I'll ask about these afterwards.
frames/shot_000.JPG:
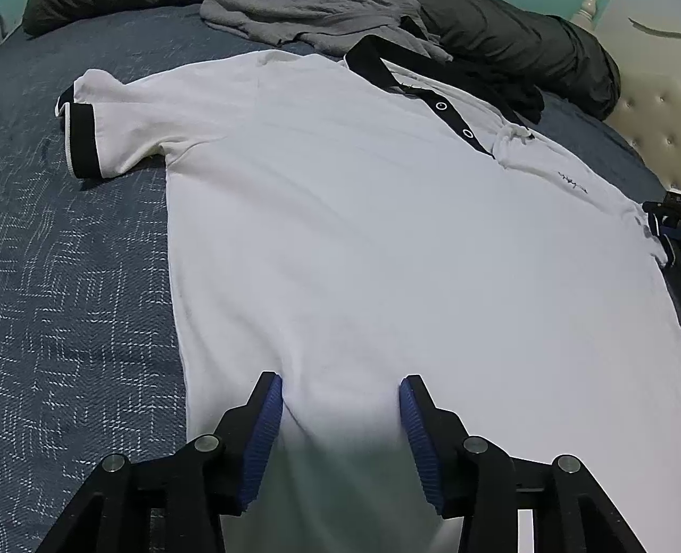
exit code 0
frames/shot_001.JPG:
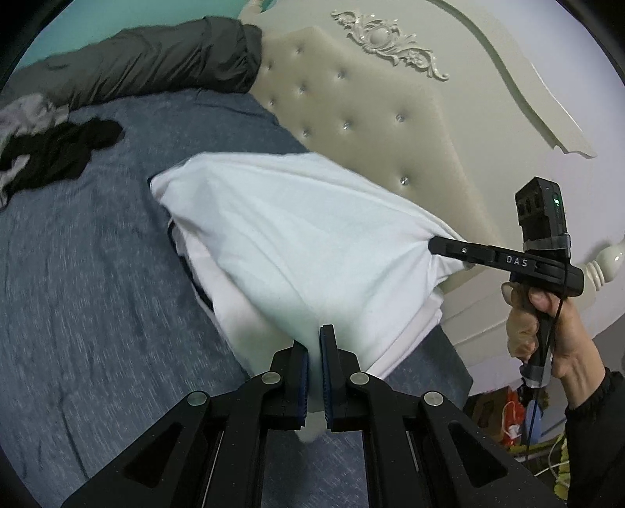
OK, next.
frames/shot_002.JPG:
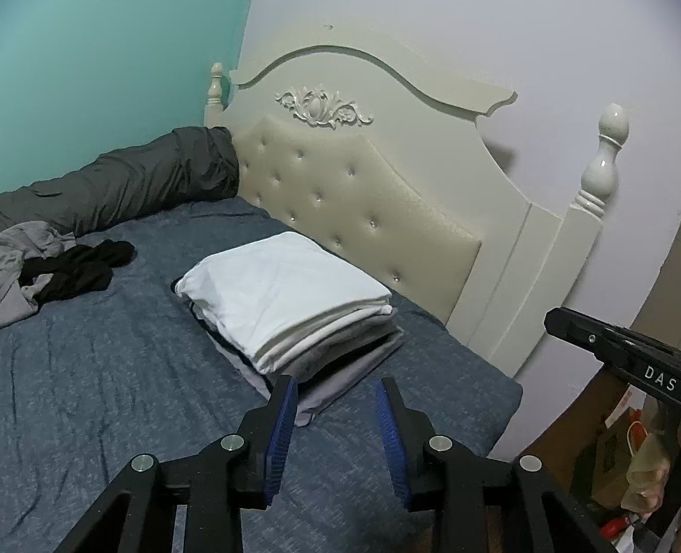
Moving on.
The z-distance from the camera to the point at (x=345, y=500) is 0.322 m.
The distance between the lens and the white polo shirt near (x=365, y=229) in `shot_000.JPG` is 0.165 m.
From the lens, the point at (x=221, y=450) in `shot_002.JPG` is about 0.072 m away.
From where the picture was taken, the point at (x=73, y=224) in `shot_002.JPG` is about 0.736 m away.
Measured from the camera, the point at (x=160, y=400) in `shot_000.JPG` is 0.098 m away.
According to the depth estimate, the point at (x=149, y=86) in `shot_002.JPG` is 0.924 m from the camera.
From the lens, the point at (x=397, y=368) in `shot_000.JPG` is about 0.124 m away.
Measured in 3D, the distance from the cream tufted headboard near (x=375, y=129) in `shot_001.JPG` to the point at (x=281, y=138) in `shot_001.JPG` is 0.268 m.
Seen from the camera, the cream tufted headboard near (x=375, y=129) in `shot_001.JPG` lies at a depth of 0.463 m.
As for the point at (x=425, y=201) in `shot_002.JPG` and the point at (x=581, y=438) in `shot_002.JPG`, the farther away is the point at (x=581, y=438) in `shot_002.JPG`.
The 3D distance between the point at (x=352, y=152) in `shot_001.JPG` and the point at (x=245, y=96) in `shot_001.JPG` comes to 0.476 m.
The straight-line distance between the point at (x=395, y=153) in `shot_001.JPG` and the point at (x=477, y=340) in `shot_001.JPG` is 0.459 m.
